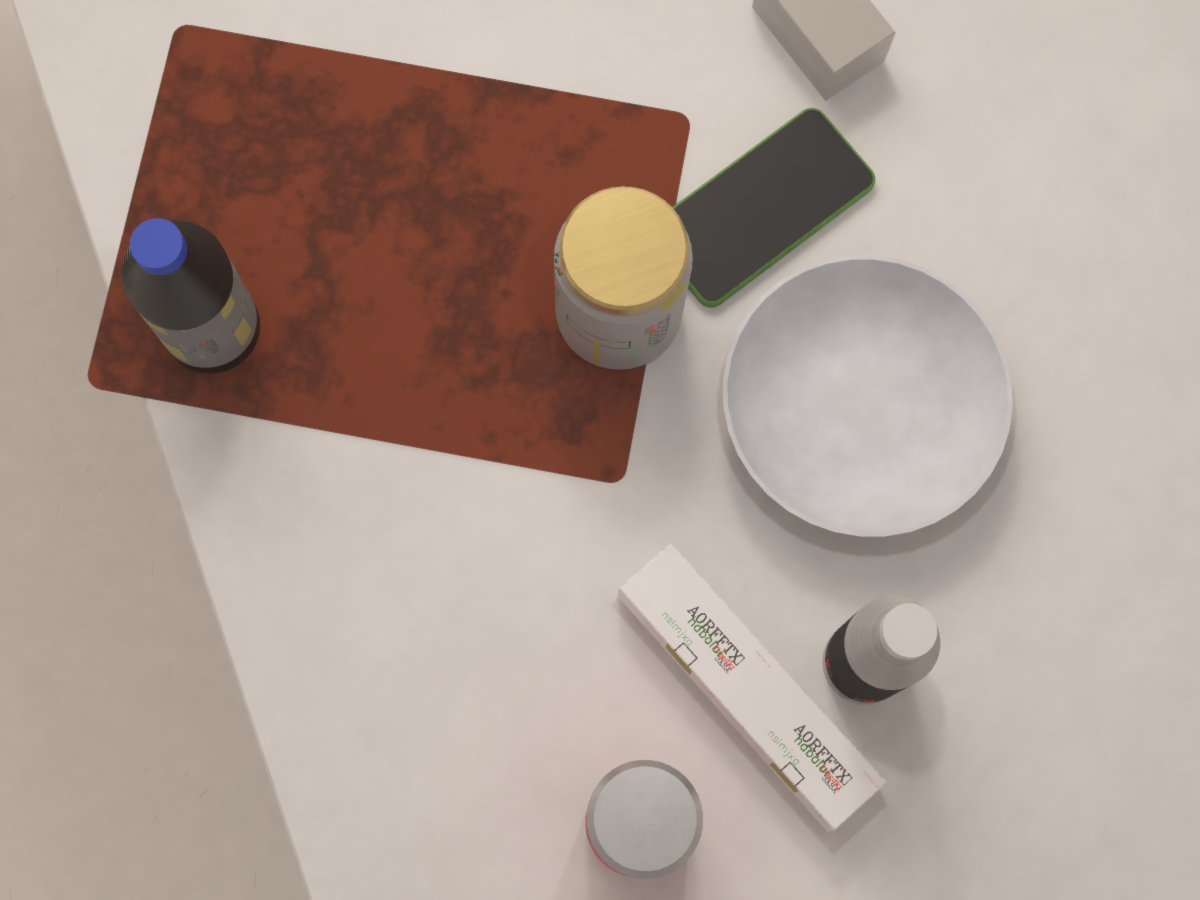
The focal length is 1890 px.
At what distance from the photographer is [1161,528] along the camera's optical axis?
1.230m

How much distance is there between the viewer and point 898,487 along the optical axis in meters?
1.223

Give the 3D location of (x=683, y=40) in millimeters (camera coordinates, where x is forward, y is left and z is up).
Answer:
(1299, -57, 281)

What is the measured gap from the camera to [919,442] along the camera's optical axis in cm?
123.5

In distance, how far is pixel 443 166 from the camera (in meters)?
1.275

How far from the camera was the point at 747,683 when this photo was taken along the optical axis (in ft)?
3.832

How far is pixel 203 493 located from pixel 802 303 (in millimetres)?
409

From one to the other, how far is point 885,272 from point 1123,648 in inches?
11.25

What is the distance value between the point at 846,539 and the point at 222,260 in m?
0.432

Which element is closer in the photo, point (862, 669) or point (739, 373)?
point (862, 669)

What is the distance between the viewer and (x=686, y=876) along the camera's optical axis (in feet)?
3.865

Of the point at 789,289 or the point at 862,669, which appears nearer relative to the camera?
the point at 862,669

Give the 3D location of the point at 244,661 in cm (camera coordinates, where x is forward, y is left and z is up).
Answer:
(120.3, 22.6, -13.5)

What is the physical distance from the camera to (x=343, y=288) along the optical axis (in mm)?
1256

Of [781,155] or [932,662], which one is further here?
[781,155]

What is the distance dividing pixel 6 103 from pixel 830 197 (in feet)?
3.826

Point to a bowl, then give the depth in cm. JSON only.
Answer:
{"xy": [867, 395], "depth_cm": 124.2}

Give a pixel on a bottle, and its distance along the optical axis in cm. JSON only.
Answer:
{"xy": [881, 650], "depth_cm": 106.3}

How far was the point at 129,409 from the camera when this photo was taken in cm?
200.8
